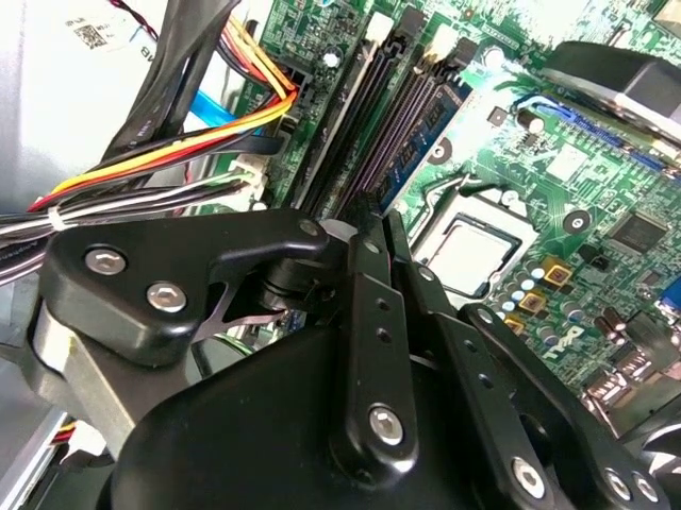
Query: How far is pixel (179, 311) to pixel (543, 130)?
A. 6 in B. 3 in
Result: A
Query: How far is pixel (596, 172) to pixel (637, 359)?
A. 9 in B. 17 in C. 5 in
Result: C
Query: How far is pixel (634, 186) to pixel (389, 309)?
A. 47 in B. 24 in C. 6 in D. 12 in
Result: C
Query: how much further back is pixel (637, 359) compared to pixel (545, 89)
A. 1 in B. 3 in C. 2 in
Result: B
Query: camera-to-pixel (634, 186) minus camera-to-pixel (389, 309)?
A. 3 in B. 5 in C. 7 in
Result: A
Query: Could you estimate how far pixel (543, 130) is from the camera?
A. 7 in B. 5 in
Result: A
